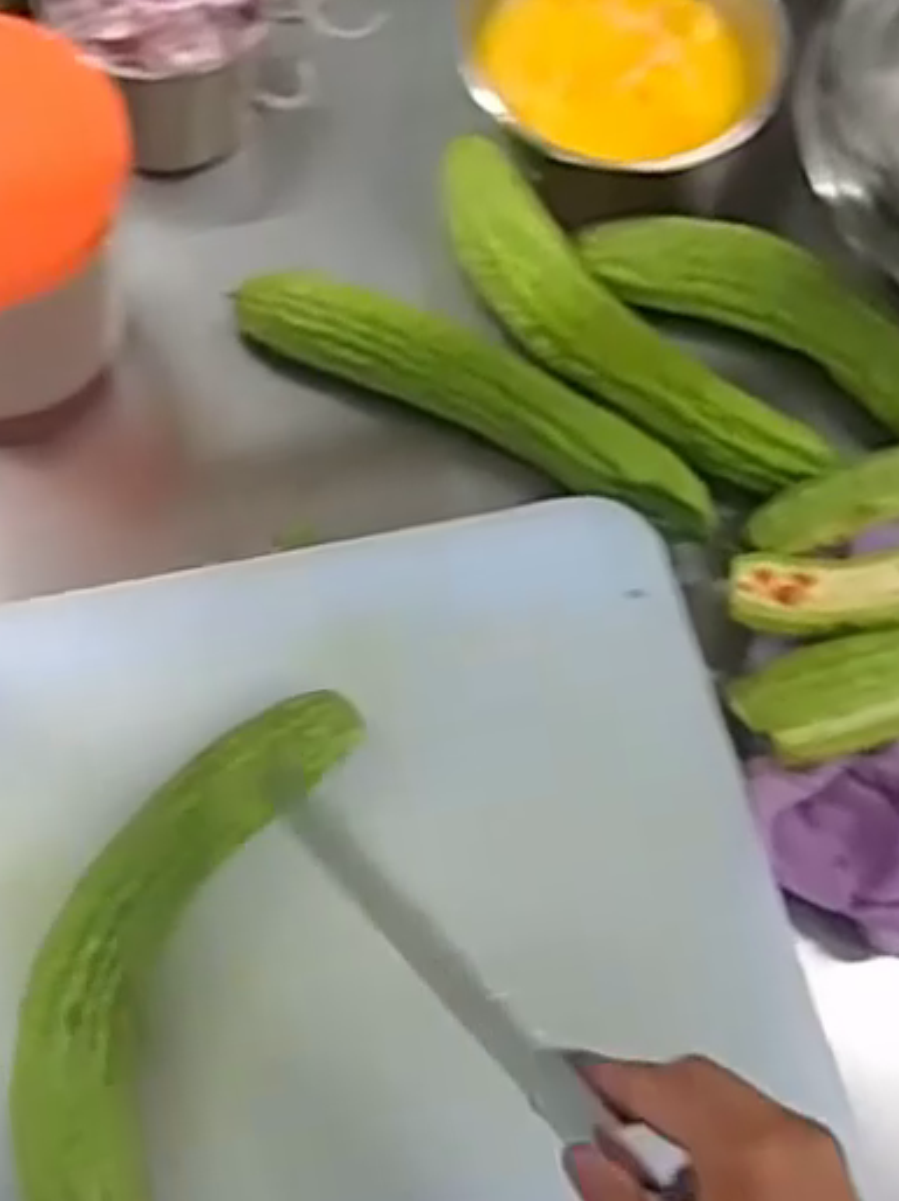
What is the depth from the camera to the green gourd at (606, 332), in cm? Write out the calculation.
Opposite edges: (442, 154), (803, 479)
Physical size parallel to the image plane ≈ 24.8 cm
Size in the image = √((803 - 442)² + (479 - 154)²) = 486 px
Focal length ≈ 1340 px
Depth = focal length · physical size / size in the image = 1340 · 24.8 / 486 = 68.4 cm
